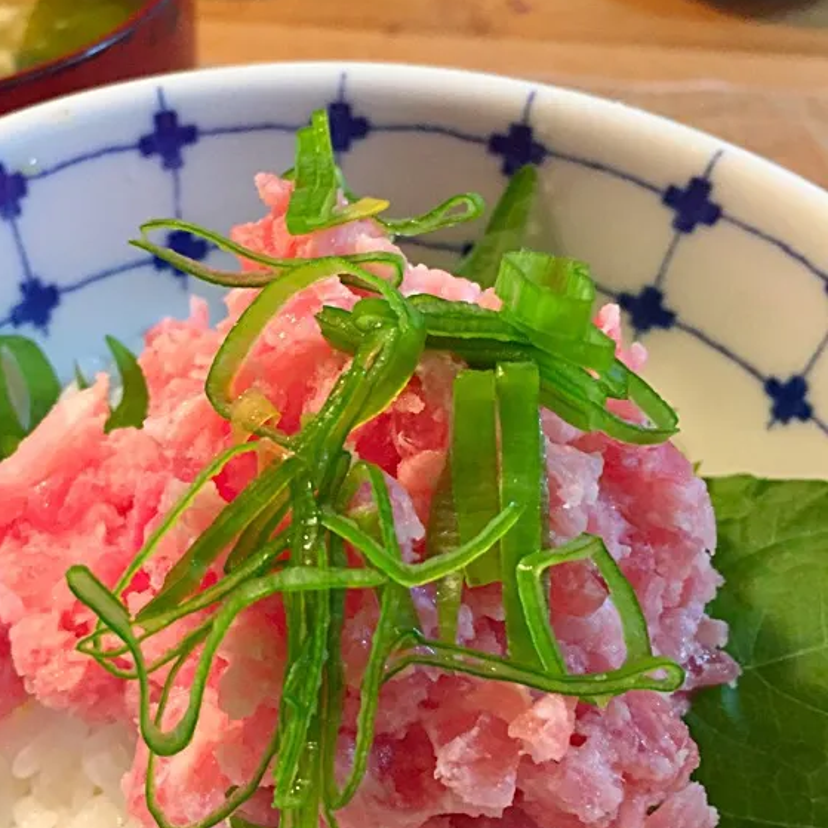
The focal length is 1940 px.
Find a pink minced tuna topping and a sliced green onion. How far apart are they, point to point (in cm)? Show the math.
Pink minced tuna topping: at (448, 757), depth ~ 23.6 cm
Sliced green onion: at (520, 491), depth ~ 23.8 cm
Gap across the image ~ 3.4 cm
Depth gap = 23.8 - 23.6 = 0.2 cm
Straight-line distance = sqrt(gap across the image**2 + depth gap**2) = sqrt(3.4**2 + 0.2**2) = 3.4 cm
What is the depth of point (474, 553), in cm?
23.2
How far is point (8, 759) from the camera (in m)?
0.299
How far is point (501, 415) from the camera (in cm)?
24.1
